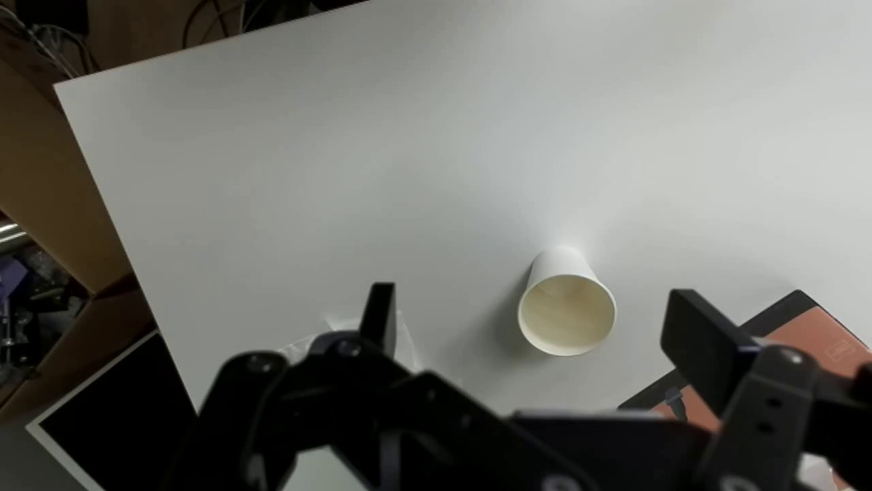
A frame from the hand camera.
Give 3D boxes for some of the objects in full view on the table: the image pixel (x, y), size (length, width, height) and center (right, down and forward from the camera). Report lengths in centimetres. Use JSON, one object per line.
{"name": "white paper cup", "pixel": [564, 309], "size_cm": [8.8, 8.4, 9.9], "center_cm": [13.3, 4.6, 51.5]}

